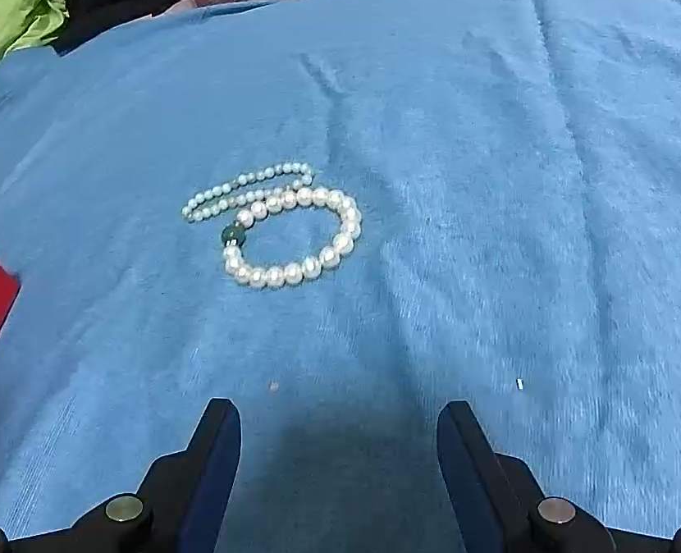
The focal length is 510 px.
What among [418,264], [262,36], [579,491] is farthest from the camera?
[262,36]

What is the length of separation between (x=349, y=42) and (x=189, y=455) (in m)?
0.364

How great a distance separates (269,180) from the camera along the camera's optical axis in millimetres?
287

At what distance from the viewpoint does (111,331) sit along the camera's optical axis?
24.4 centimetres

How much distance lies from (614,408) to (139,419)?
0.191 meters

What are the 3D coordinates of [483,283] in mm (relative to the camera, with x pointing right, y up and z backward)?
(59, -3, -200)

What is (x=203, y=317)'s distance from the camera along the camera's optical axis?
233mm

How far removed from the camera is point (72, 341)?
0.811ft

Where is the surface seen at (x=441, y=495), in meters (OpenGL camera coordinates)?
(0.033, -0.071, -0.151)

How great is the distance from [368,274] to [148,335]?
0.112 metres

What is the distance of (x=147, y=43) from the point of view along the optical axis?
0.538 meters

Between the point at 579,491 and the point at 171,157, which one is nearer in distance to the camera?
the point at 579,491

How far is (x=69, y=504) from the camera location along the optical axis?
182mm

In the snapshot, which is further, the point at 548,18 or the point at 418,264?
the point at 548,18

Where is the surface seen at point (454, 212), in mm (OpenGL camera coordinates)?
(53, 30, -229)

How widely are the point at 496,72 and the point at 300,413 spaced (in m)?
0.239

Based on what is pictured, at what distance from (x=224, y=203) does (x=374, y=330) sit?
0.423 feet

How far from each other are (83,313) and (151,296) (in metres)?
0.049

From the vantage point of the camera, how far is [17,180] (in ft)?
1.346

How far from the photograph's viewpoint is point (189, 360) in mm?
218

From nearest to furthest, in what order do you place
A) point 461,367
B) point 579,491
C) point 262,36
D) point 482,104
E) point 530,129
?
point 579,491 → point 461,367 → point 530,129 → point 482,104 → point 262,36

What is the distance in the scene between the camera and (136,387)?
0.709 feet

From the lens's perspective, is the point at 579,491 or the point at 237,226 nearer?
the point at 579,491
